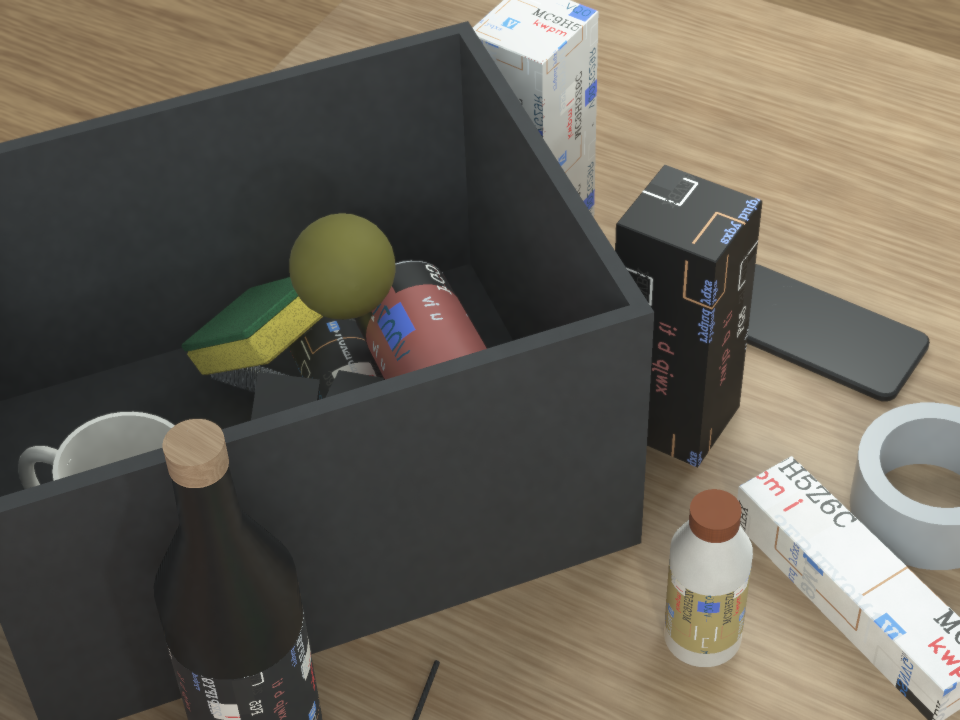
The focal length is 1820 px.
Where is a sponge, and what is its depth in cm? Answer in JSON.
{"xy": [251, 329], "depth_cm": 117.1}
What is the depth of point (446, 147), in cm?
129.8
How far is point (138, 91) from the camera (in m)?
2.850
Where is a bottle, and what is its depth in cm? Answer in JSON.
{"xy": [708, 581], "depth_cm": 107.6}
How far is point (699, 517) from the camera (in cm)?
106.0
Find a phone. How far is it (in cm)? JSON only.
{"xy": [832, 336], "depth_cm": 132.0}
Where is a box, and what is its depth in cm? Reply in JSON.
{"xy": [692, 303], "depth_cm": 114.2}
